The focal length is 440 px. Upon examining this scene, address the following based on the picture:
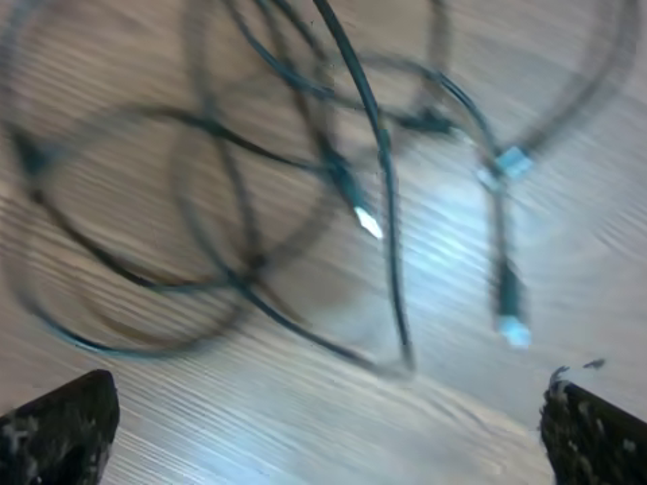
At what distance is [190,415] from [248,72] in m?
0.219

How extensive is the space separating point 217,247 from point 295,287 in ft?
0.179

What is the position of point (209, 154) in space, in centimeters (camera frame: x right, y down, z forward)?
(-6.9, -5.4, 26.8)

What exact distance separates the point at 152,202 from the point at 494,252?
0.214 m

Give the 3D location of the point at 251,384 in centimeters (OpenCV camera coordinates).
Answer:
(-4.6, 9.1, 28.0)

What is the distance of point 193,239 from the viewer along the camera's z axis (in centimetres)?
27.3

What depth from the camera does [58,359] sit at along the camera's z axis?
0.279 m

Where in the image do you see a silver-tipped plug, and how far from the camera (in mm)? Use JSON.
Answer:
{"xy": [368, 222], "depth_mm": 271}

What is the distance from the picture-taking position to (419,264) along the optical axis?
0.894 ft

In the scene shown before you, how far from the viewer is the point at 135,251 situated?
10.77 inches

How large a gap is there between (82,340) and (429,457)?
235 mm

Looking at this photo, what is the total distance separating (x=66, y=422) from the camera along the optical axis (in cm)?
7.9

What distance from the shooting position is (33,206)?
272 millimetres

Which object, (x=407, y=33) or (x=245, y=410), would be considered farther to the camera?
(x=245, y=410)

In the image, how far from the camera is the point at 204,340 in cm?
27.8

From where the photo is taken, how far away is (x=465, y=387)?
279 mm
